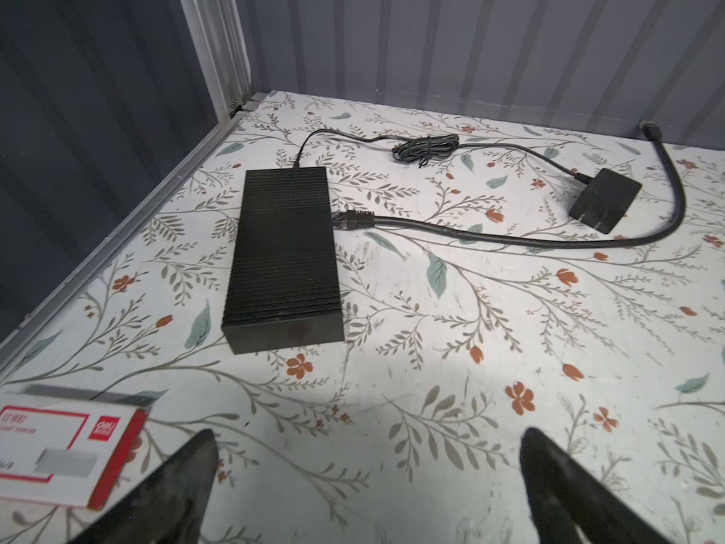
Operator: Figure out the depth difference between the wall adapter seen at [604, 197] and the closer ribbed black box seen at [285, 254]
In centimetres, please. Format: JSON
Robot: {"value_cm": 4.7}
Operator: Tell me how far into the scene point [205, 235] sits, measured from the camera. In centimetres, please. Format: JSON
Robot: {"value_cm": 24.4}
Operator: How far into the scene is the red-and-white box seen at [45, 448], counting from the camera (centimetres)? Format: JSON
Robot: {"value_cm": 14.5}
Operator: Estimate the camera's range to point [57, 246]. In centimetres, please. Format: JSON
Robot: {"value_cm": 26.3}
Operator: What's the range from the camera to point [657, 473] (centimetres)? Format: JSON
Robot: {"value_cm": 15.0}
